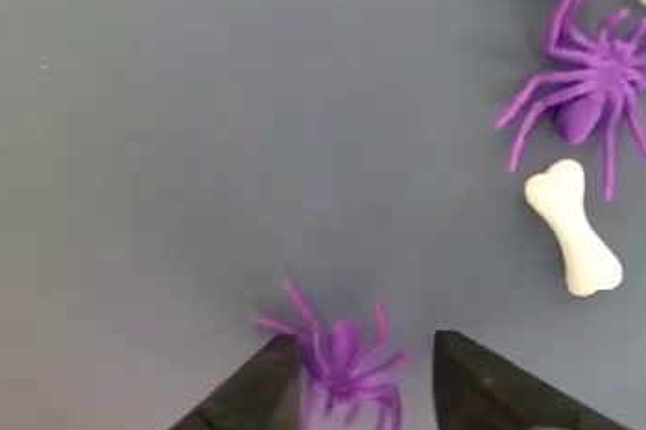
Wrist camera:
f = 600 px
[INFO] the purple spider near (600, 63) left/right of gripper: right
